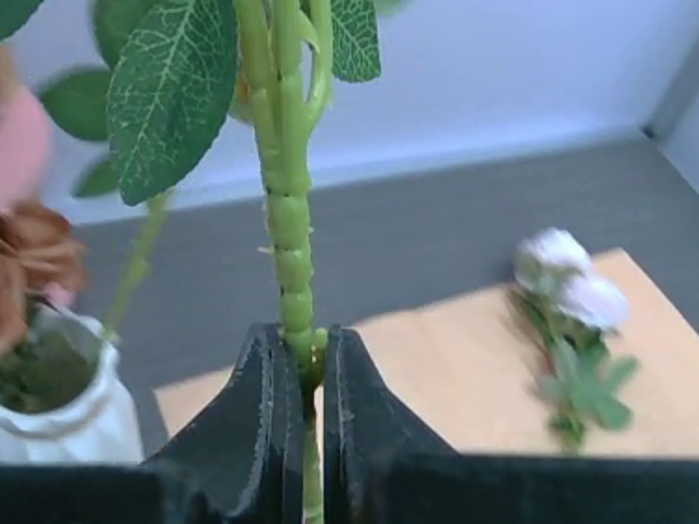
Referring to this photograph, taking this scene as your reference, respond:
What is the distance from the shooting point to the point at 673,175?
0.95 metres

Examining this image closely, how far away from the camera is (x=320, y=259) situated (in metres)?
0.76

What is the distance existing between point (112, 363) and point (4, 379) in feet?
0.17

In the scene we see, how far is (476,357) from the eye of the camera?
70.3cm

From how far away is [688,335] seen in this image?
2.509 feet

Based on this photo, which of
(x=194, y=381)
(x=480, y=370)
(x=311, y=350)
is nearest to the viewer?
(x=311, y=350)

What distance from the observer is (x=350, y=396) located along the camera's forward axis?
105 millimetres

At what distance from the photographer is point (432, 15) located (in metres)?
0.74

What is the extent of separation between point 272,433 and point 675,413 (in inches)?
27.35

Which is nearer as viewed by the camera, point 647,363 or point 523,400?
point 523,400

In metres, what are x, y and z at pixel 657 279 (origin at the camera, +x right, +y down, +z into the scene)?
(0.341, 0.020, 0.818)

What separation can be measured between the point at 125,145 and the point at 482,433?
0.58 metres

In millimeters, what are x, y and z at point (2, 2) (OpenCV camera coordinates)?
(-57, -43, 117)

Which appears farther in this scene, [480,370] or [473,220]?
[473,220]

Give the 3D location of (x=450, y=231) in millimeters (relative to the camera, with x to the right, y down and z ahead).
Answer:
(112, -34, 814)

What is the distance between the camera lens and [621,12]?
833mm

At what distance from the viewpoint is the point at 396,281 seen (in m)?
0.75

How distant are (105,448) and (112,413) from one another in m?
0.02

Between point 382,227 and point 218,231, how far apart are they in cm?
17.7

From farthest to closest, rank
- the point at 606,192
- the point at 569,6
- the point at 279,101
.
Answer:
the point at 606,192, the point at 569,6, the point at 279,101

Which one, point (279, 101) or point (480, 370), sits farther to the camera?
point (480, 370)

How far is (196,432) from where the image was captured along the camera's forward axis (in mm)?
91
